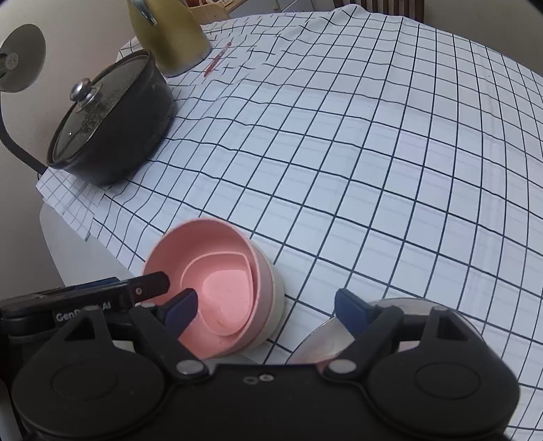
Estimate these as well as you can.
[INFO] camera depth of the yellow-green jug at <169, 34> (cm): 42
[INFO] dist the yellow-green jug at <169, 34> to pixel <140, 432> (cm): 63
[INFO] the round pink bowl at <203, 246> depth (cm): 20
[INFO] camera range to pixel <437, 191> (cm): 24
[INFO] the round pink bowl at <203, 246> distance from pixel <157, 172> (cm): 24
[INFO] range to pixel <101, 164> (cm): 34
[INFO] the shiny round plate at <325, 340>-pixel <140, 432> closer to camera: pixel <140, 432>
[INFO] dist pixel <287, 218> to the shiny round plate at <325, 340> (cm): 14
